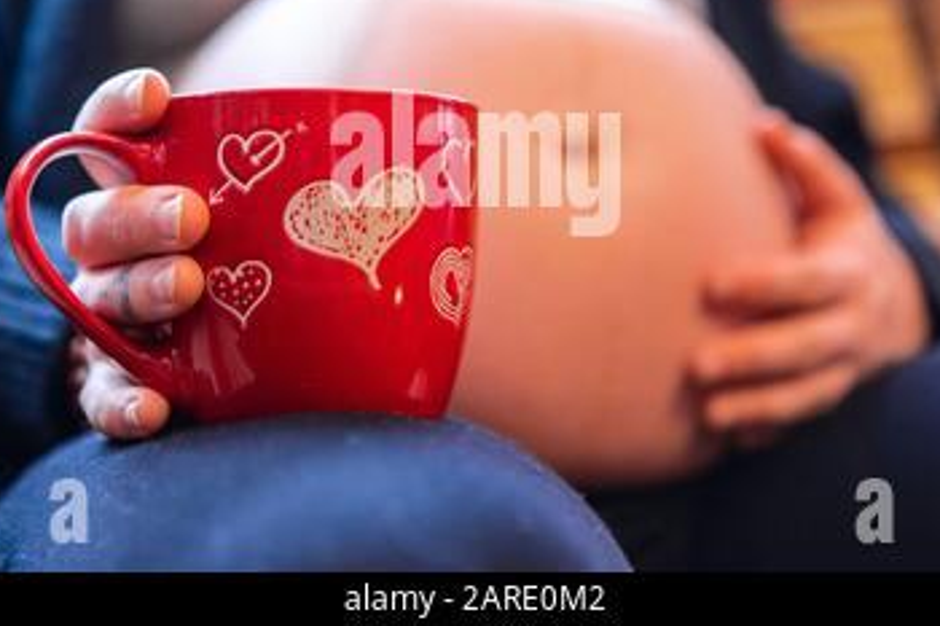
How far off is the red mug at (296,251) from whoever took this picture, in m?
It's about 0.592 m away.
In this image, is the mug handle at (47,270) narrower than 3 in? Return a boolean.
True
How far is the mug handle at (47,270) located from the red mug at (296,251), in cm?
Roughly 6.7 cm in a straight line.
